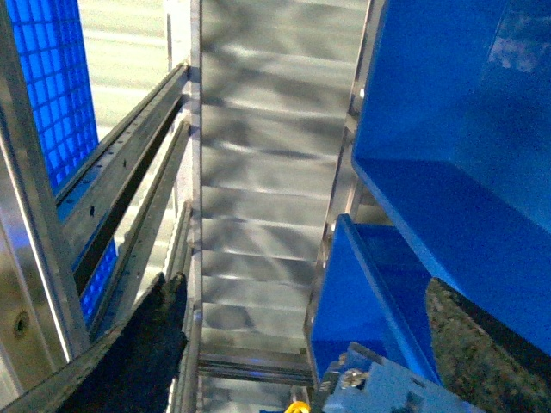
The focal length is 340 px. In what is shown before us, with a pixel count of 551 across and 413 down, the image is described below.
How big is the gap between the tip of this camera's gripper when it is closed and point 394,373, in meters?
0.04

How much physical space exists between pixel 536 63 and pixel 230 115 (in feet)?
2.48

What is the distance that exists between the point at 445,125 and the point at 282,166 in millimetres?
623

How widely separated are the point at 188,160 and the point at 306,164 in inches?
14.10

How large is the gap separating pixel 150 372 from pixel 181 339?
1.9 centimetres

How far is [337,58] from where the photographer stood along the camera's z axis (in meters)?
0.93

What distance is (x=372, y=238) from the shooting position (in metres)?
0.53

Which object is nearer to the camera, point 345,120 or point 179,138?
point 179,138

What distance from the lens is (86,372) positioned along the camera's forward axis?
0.06 m

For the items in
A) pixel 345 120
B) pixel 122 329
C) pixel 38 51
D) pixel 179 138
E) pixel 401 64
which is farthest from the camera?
pixel 345 120

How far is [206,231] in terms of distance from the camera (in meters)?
1.19

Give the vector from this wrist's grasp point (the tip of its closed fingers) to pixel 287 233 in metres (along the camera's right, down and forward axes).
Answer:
(0.035, 0.060, 1.105)

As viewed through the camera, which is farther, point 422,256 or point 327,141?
point 327,141

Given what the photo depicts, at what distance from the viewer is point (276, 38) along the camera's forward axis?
90.4 centimetres

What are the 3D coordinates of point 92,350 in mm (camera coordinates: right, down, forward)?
(-37, 28, 69)

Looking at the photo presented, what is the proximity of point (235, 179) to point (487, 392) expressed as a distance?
1056 mm

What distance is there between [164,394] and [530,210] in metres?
0.45

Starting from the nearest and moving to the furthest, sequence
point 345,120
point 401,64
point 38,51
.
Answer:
point 38,51
point 401,64
point 345,120

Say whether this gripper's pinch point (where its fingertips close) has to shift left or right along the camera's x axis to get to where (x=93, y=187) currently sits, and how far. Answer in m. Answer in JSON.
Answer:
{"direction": "left", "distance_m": 0.170}

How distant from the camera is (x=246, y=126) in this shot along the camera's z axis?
102.0 centimetres

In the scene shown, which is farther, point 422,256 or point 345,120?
point 345,120

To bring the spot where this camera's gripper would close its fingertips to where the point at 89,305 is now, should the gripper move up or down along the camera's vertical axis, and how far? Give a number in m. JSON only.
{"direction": "down", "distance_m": 0.084}

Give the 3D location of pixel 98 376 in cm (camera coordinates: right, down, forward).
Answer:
(-3.3, 3.1, 6.3)

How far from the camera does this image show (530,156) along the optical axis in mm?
405

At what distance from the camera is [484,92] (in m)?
0.47

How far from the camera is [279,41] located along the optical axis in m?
0.91

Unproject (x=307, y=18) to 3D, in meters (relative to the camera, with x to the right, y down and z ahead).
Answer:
(0.083, -0.497, 0.882)
